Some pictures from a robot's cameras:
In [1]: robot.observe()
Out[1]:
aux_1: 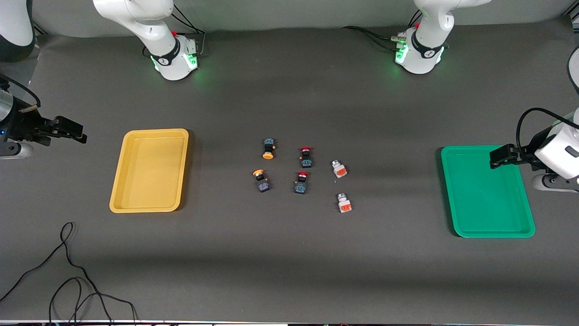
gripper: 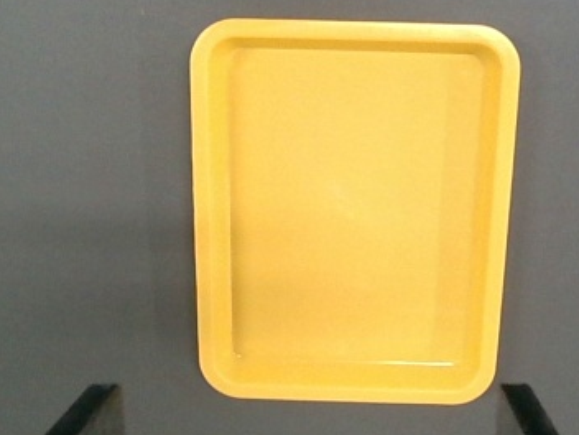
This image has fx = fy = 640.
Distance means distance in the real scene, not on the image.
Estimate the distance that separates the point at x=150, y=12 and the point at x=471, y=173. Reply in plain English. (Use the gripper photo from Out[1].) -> That's roughly 305 millimetres.
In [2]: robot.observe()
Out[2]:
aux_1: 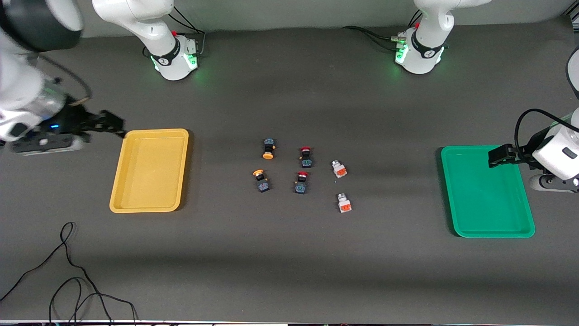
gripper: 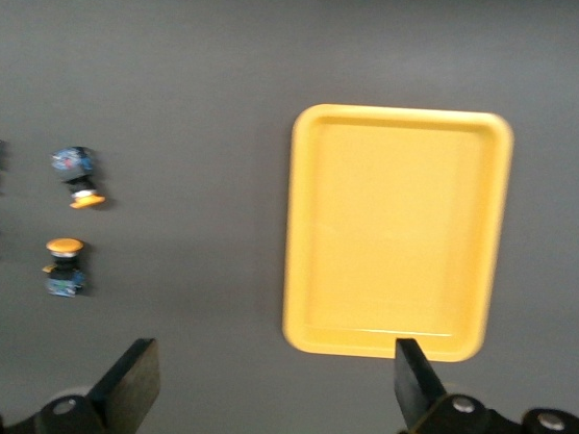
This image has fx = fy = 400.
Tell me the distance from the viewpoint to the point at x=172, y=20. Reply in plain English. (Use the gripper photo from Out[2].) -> It's 506 millimetres away.
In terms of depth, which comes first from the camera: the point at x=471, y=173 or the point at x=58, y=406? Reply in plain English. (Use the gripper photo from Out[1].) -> The point at x=471, y=173, I think.
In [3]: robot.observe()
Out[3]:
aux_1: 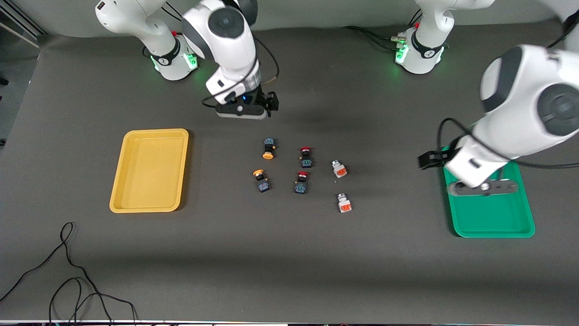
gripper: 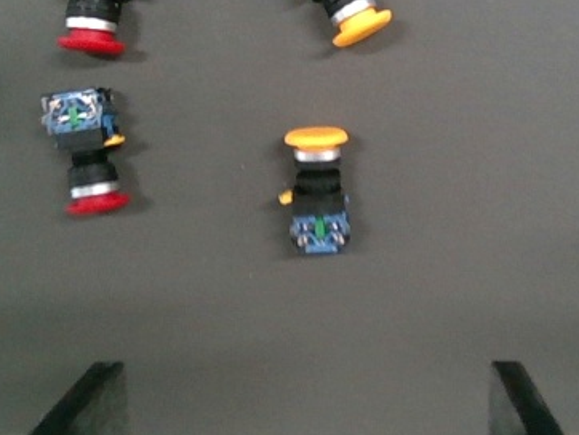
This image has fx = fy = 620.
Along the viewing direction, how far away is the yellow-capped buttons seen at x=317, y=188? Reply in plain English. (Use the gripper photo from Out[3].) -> The camera is 377 millimetres from the yellow-capped buttons seen at x=317, y=188.
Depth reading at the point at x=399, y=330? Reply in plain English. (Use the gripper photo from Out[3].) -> That's 425 millimetres.
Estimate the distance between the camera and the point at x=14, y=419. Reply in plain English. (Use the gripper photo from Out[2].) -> The depth is 646 millimetres.
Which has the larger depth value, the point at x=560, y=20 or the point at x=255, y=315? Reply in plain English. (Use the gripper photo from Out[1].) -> That would be the point at x=255, y=315.
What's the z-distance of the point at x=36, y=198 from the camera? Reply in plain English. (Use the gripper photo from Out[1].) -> Somewhere near 591 millimetres.
